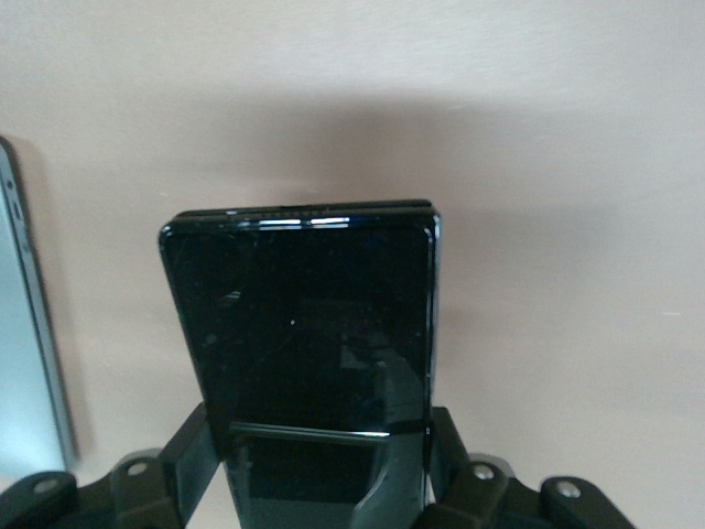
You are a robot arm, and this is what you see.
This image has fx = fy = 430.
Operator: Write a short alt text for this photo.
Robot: A glossy black rectangular device sits between the dark jaws of a gripper above a pale surface.
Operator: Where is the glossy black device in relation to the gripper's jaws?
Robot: The glossy black device is between the gripper's two jaws.
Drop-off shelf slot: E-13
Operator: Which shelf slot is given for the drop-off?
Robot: Slot E-13
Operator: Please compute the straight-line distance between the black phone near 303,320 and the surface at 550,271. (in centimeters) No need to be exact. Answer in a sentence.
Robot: A straight line from the black phone near 303,320 to the surface at 550,271 would be 12 centimeters long.
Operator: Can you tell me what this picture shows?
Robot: It shows a shiny black, phone-like slab between two black gripper fingers, with part of a grey flat device at the left edge and a plain light surface behind.
